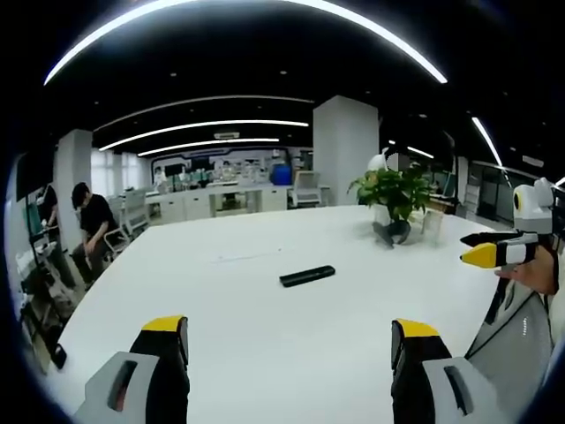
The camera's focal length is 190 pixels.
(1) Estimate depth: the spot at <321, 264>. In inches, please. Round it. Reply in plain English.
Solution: The estimated depth of the spot at <321, 264> from the camera is 21 in.
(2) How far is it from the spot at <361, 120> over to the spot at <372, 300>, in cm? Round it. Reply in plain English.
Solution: The actual distance between the spot at <361, 120> and the spot at <372, 300> is close to 317 cm.
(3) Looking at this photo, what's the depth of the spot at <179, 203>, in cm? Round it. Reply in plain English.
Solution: Relative to the camera, the spot at <179, 203> sits at a depth of 228 cm.
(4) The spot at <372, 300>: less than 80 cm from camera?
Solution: yes
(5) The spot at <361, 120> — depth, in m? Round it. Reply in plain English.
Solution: The depth of the spot at <361, 120> is 2.64 m.
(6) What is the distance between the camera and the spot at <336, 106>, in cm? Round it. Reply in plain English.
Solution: From where the picture was taken, the spot at <336, 106> is about 252 cm away.
